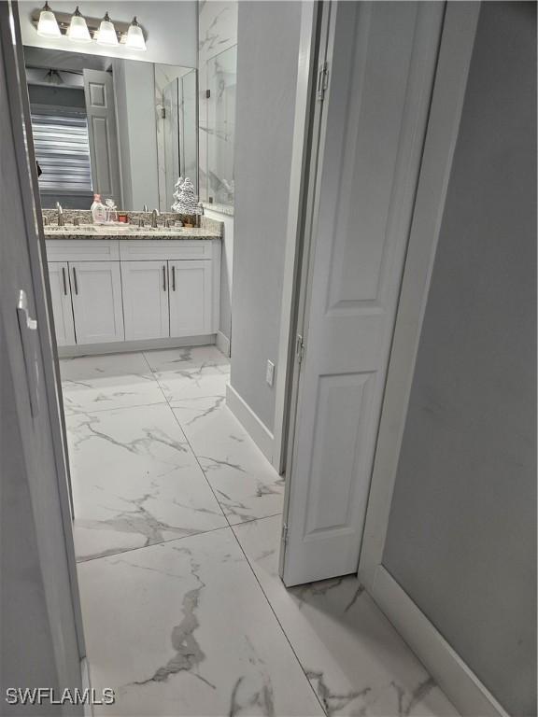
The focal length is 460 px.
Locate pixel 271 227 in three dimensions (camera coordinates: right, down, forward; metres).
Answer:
(0.01, -0.60, 2.10)

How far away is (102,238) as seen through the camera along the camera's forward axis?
3.18m

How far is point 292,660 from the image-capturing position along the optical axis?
138 centimetres

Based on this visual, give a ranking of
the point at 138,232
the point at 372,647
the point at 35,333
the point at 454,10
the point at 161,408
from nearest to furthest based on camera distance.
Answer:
the point at 35,333 < the point at 454,10 < the point at 372,647 < the point at 161,408 < the point at 138,232

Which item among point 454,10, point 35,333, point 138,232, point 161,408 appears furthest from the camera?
point 138,232

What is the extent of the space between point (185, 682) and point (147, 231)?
2908 mm

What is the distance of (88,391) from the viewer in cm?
295

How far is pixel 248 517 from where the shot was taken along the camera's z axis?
197 centimetres

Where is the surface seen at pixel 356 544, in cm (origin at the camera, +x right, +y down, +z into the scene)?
(31, 67, 165)

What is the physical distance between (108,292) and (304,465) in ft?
7.85

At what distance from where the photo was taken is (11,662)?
62cm

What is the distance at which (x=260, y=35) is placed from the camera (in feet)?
6.77

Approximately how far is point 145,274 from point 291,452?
7.70 ft

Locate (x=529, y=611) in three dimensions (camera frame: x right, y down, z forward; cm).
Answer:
(59, 57, 104)

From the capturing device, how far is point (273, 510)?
6.61ft

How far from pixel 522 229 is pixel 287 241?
3.35ft

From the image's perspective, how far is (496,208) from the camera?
104 centimetres

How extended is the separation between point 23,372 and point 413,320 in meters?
1.01

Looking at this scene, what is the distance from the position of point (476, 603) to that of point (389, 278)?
892 millimetres

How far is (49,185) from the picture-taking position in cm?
348

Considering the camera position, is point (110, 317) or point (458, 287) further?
point (110, 317)

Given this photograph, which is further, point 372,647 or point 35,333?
point 372,647

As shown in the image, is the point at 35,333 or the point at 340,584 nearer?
the point at 35,333
